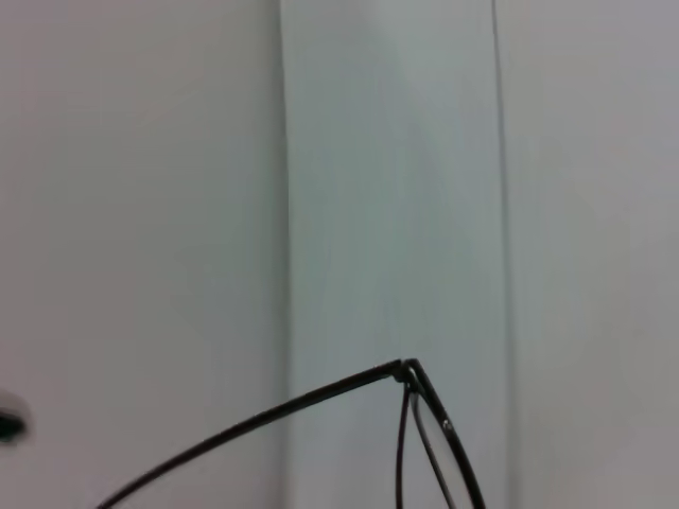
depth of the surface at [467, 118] From where the picture was taken, the surface at [467, 118] is about 0.520 m away.
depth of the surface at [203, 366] From where the picture was taken, the surface at [203, 366] is about 0.625 m away.
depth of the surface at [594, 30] From where the picture was taken, the surface at [594, 30] is about 0.462 m away.
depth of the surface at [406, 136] From where the picture was taken, the surface at [406, 136] is about 0.564 m away.
